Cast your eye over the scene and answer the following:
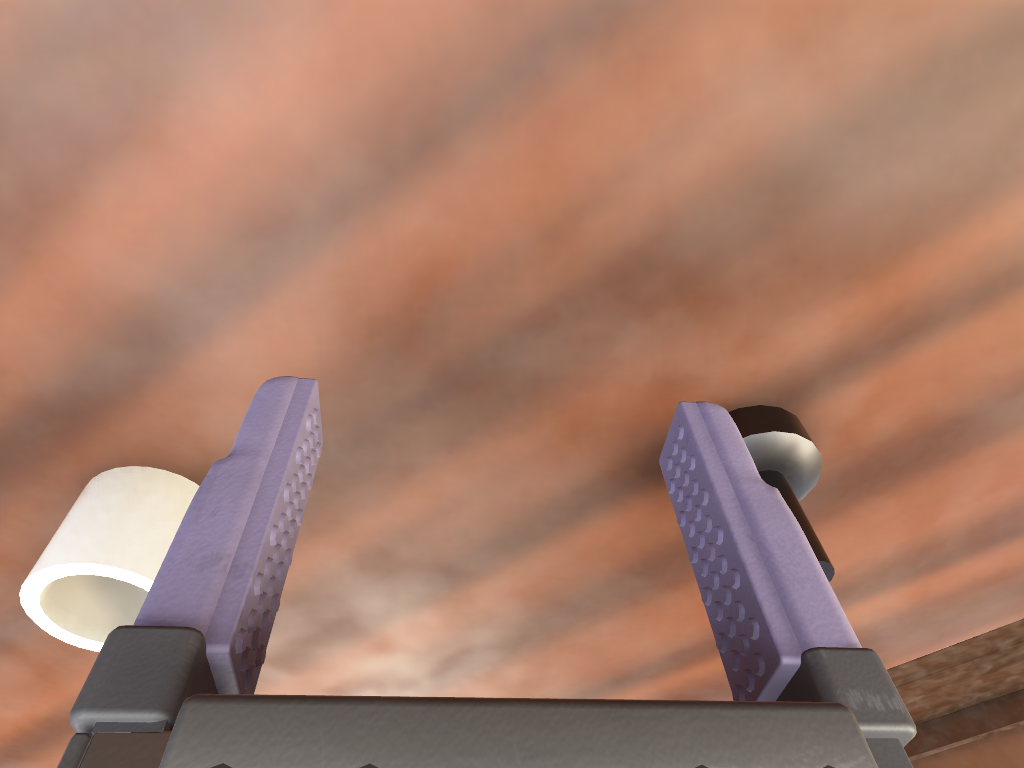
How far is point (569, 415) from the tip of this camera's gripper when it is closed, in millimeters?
37

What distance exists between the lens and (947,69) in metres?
0.118

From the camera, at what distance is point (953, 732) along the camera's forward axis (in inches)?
79.26

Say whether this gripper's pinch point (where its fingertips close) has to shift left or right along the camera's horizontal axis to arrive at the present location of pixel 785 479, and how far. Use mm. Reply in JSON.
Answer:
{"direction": "right", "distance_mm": 69}

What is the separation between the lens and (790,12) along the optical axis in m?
0.111

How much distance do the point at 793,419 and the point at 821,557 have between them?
0.037m

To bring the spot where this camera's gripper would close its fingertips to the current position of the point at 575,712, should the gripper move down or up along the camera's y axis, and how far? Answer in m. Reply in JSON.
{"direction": "down", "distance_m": 0.026}

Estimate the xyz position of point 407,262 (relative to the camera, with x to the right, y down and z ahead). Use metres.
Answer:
(-0.022, -0.025, 0.136)

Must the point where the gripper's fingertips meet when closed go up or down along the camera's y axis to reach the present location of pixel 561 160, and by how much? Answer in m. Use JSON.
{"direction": "up", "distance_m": 0.050}

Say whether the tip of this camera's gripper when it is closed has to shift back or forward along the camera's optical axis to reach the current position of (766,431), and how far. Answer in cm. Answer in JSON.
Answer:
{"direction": "forward", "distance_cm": 2.7}

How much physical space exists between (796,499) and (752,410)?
0.93 inches

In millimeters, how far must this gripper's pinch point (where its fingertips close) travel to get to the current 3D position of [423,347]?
30

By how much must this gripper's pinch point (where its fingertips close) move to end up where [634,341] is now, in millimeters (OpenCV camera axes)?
(31, -17, 21)

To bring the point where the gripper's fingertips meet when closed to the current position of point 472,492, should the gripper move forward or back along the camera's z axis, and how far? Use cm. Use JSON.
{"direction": "forward", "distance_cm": 4.8}

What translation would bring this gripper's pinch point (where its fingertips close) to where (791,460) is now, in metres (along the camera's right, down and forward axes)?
(0.070, 0.011, 0.028)

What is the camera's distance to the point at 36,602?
0.492 ft

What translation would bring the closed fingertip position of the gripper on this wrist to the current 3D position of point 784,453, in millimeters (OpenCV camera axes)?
(68, 9, 27)

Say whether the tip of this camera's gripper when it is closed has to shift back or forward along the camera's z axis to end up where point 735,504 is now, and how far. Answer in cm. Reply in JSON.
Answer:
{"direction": "back", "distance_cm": 2.3}

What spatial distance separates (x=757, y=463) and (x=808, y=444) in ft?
0.044

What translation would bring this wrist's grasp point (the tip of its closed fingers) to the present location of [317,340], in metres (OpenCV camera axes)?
(-0.041, -0.017, 0.016)
